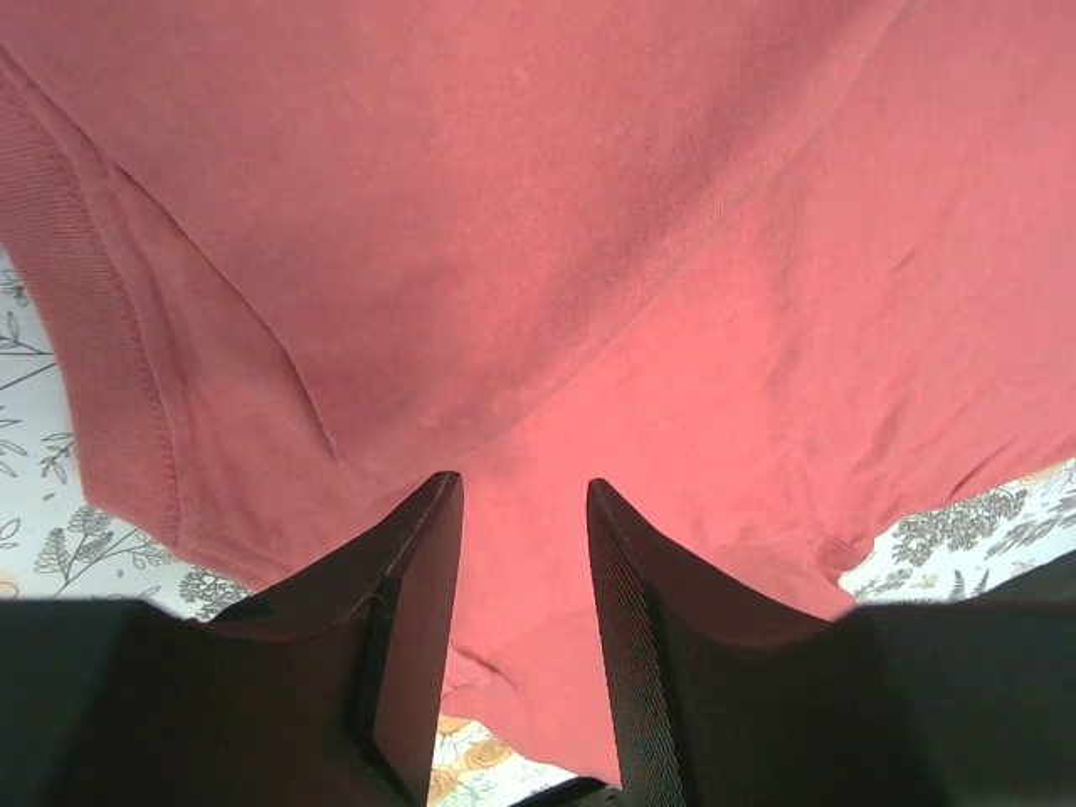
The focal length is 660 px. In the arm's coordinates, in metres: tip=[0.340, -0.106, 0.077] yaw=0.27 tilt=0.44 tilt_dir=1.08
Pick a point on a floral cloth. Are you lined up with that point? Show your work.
Floral cloth: at (64, 547)
Where the gripper would land: (458, 364)
Gap right in the image ≈ -0.122 m
Gap up in the image ≈ -0.044 m
Image right, in the arm's axes = (cos(yaw), sin(yaw)) = (cos(0.27), sin(0.27)) = (0.964, 0.267)
Image up, in the arm's axes = (-sin(yaw), cos(yaw)) = (-0.267, 0.964)
Move = gap right × image right + gap up × image up = -0.122 × (0.964, 0.267) + (-0.044) × (-0.267, 0.964) = (-0.106, -0.075) m
New position = tip + move = (0.340, -0.106) + (-0.106, -0.075) = (0.234, -0.181) m
Distance to move = √((-0.106)² + (-0.075)²) = 0.130 m
Lined up (within 0.02 m)? 0.130 ≥ 0.02, so no
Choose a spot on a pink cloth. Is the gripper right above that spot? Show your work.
Pink cloth: at (730, 259)
Where the gripper would land: (458, 364)
Gap right in the image ≈ 0.088 m
Gap up in the image ≈ 0.024 m
Image right, in the arm's axes = (cos(yaw), sin(yaw)) = (cos(0.27), sin(0.27)) = (0.964, 0.267)
Image up, in the arm's axes = (-sin(yaw), cos(yaw)) = (-0.267, 0.964)
Move = gap right × image right + gap up × image up = 0.088 × (0.964, 0.267) + 0.024 × (-0.267, 0.964) = (0.078, 0.047) m
New position = tip + move = (0.340, -0.106) + (0.078, 0.047) = (0.418, -0.059) m
Distance to move = √(0.078² + 0.047²) = 0.091 m
Lined up (within 0.02 m)? 0.091 ≥ 0.02, so no
